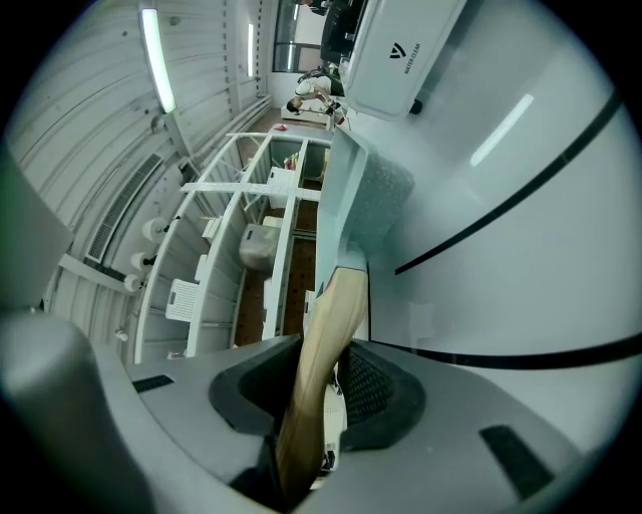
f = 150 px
What depth does the camera see the point at 299,120 at?
[A] 5.0 ft [B] 9.5 ft
[B]
Could you estimate how far the point at 308,286 is from the camera?
[A] 50.7 ft [B] 23.3 ft [C] 4.9 ft [D] 10.7 ft
[C]
Compute the norm of the vector from the point at 436,320 to the point at 288,203.
[A] 1.3 ft [B] 2.2 ft [C] 3.6 ft [D] 5.8 ft
[C]
